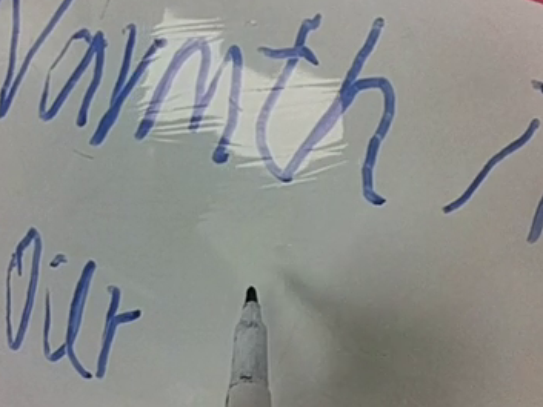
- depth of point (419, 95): 144mm
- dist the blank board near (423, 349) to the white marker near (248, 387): 72mm
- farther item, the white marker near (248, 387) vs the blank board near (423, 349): the blank board
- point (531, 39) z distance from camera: 134mm
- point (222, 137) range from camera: 157mm
